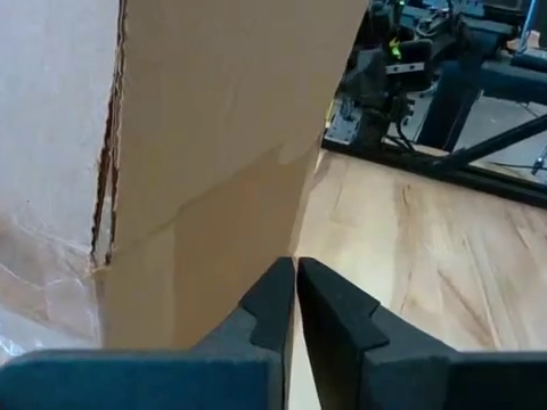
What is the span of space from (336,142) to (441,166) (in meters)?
0.20

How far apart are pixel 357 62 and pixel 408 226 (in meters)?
0.23

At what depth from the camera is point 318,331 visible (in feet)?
0.27

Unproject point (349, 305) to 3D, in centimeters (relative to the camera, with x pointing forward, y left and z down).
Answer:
(7.4, -1.5, 2.0)

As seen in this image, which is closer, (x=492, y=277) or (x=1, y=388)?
(x=1, y=388)

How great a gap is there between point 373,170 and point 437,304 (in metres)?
0.32

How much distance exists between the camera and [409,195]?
602 mm

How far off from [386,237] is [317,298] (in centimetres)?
42.5

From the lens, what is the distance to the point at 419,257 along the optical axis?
455 mm

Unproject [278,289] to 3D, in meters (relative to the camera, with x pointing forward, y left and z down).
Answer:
(0.081, -0.001, 0.019)

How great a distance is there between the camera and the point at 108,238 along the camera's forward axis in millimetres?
145

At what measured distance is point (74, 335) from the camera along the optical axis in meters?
0.18

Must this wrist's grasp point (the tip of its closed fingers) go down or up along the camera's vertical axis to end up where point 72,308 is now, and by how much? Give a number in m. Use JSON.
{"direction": "down", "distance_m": 0.029}

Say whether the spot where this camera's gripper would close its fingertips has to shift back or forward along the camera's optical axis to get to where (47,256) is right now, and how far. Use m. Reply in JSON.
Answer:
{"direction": "forward", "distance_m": 0.050}

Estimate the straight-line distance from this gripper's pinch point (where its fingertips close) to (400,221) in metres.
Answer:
0.45

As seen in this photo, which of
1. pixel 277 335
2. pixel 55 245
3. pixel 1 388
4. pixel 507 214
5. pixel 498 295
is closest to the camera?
pixel 1 388

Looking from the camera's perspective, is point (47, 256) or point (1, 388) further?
point (47, 256)

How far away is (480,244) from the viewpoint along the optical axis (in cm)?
50.5

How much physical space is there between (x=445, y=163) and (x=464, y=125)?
1.001 ft

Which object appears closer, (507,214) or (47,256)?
(47,256)

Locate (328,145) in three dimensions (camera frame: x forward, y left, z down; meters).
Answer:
(0.717, -0.106, -0.115)

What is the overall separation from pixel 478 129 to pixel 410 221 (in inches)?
20.18

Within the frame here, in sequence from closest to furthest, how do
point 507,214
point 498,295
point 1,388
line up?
point 1,388 → point 498,295 → point 507,214

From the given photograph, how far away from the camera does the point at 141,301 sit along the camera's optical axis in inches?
7.26

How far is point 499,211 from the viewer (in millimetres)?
605

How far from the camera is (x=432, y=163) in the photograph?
68.7cm

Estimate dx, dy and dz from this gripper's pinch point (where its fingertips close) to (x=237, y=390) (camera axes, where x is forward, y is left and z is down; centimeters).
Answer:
(-7.5, 1.0, -0.3)
